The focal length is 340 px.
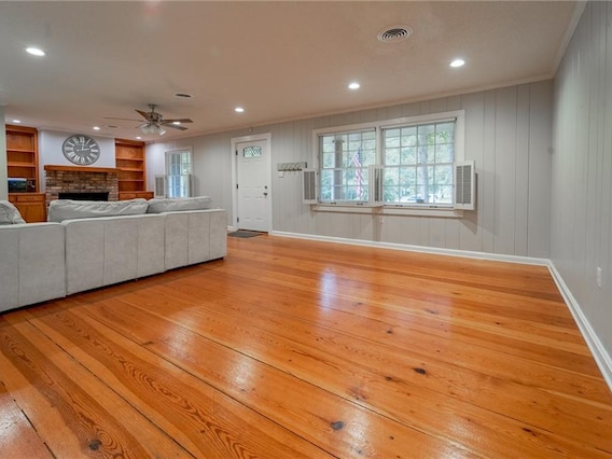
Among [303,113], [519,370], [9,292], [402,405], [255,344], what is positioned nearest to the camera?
[402,405]

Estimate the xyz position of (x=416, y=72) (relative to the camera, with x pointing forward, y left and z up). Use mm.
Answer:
(4022, -1316, 1866)

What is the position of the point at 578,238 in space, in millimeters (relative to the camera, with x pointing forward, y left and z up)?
(2548, -2062, -69)

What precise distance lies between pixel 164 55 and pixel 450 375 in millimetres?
3823

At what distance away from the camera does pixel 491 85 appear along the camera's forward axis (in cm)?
446

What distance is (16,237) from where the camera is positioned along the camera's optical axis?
2760 mm

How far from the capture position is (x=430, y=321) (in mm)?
2534

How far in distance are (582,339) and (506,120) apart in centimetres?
321

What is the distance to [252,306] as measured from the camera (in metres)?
2.89

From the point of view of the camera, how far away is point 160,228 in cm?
387

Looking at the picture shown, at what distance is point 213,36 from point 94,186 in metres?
6.99

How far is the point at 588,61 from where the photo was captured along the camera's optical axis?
235cm

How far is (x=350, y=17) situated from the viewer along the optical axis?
2762mm

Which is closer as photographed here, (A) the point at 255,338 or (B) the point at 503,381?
(B) the point at 503,381

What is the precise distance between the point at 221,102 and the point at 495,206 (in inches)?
172

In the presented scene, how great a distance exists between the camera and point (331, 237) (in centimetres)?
623

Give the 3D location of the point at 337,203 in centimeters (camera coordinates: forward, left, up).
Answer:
(612, -58, 48)

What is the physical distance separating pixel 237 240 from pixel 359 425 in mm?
5288

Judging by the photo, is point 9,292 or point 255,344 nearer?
point 255,344

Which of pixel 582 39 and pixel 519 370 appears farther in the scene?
pixel 582 39

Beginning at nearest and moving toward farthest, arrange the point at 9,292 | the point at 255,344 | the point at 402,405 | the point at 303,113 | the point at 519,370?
the point at 402,405 < the point at 519,370 < the point at 255,344 < the point at 9,292 < the point at 303,113

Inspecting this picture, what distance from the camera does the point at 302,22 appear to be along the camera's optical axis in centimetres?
283

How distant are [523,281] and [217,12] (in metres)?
3.87
